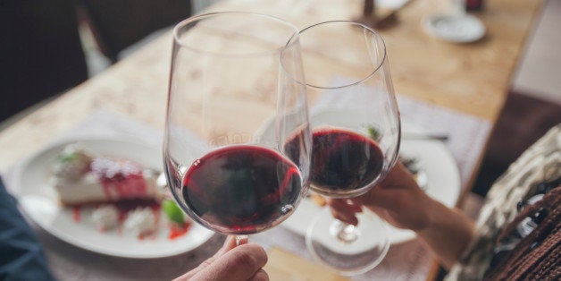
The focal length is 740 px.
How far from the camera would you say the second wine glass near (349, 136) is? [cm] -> Approximately 54.6 cm.
